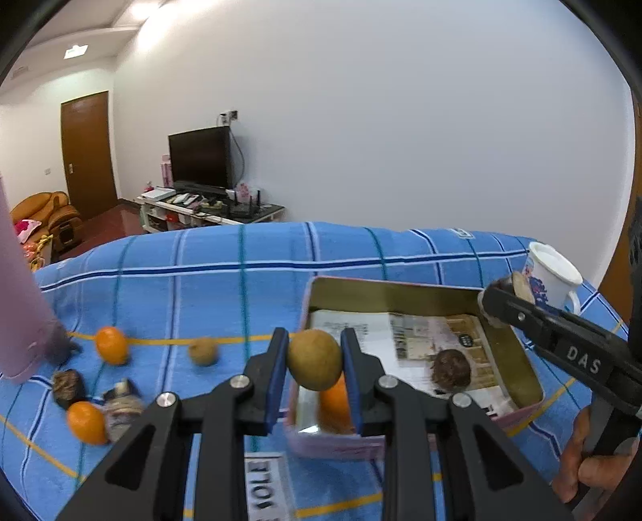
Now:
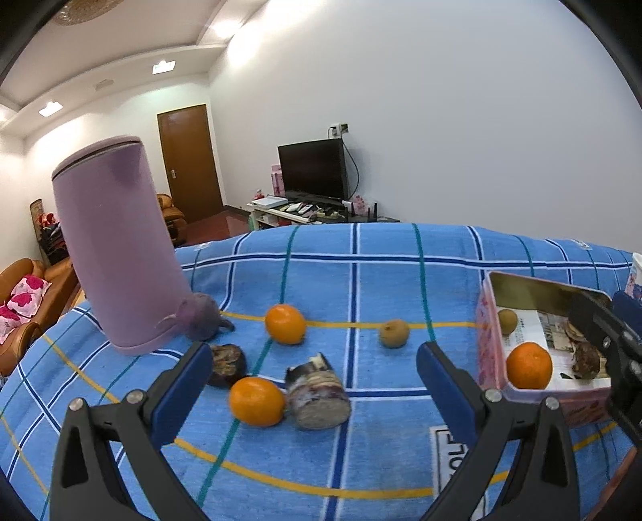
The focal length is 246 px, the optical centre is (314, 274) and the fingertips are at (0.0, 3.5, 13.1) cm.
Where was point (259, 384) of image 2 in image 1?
[86, 408]
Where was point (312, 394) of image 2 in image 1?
[114, 419]
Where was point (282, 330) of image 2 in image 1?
[107, 353]
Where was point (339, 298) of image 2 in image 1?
[161, 314]
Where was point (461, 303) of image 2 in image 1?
[290, 310]
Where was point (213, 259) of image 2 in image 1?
[67, 278]
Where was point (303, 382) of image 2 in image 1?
[108, 408]
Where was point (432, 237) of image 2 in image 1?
[262, 239]
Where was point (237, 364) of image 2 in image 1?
[75, 389]
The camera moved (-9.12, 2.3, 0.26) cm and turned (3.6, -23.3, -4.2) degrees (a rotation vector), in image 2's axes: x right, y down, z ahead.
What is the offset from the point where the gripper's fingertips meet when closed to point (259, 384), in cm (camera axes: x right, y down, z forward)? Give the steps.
Same point in image 1: (86, 408)
Lens distortion: too large to triangulate
Depth by eye: about 15.3 cm
Right of the camera: about -3.7 cm
Down from the camera: about 7.5 cm
From the fingertips = (right, down, depth) - fingertips = (-3.7, 7.5, 15.3) - (0.0, 3.5, 13.1) = (-3.7, 4.0, 2.2) cm
Would the fingertips close on that exact spot? no
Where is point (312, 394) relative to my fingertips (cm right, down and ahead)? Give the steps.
Same point in image 1: (114, 419)
Lens distortion: too large to triangulate
Depth by eye: about 13.9 cm
Right of the camera: about -0.1 cm
Down from the camera: about 7.4 cm
From the fingertips = (right, down, depth) - fingertips = (-0.1, 7.4, 13.9) - (0.0, 3.5, 13.1) = (-0.1, 3.9, 0.8) cm
Would the fingertips close on that exact spot? no
